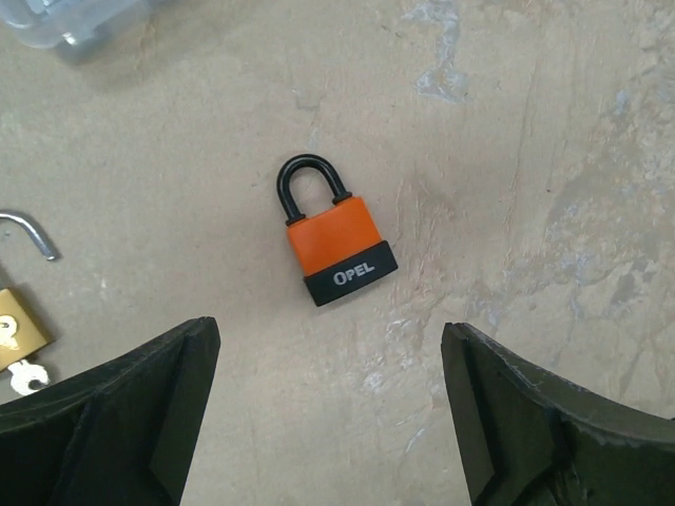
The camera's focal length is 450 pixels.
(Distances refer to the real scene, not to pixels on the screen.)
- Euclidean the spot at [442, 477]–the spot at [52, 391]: 23.4 centimetres
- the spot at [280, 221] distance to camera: 23.7 centimetres
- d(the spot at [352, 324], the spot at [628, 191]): 18.9 centimetres
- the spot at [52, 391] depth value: 8.7 centimetres
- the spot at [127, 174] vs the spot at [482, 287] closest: The spot at [127, 174]
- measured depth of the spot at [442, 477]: 26.1 centimetres
